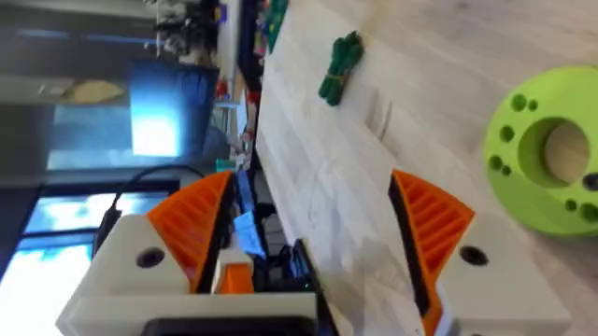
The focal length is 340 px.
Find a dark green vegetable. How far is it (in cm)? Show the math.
Location: (340, 64)
Endpoints: (324, 98), (356, 32)
Size in the image = √((356 − 324)² + (98 − 32)²) = 73 px
Real size ≈ 9.2 cm
Depth = focal length × real size / size in the image = 340 × 9.2 / 73 = 42.8 cm
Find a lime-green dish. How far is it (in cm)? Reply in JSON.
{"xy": [551, 173], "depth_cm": 20.0}
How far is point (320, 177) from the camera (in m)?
0.547
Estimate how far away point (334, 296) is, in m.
0.500
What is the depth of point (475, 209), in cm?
25.5
